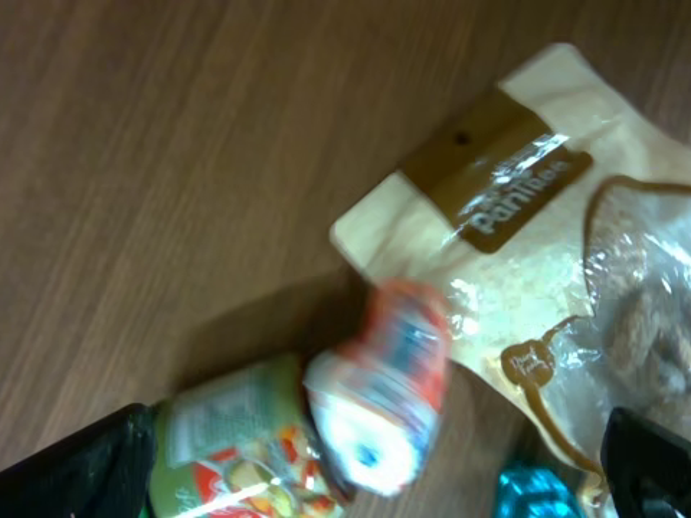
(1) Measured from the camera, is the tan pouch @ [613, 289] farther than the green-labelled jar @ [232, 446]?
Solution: yep
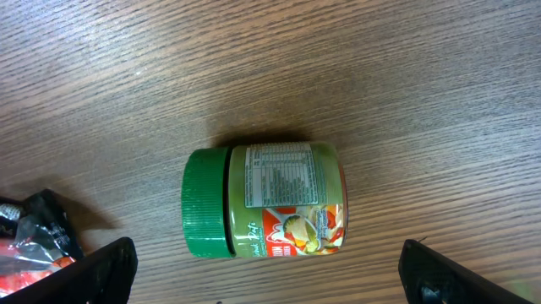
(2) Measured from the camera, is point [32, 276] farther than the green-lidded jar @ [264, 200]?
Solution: yep
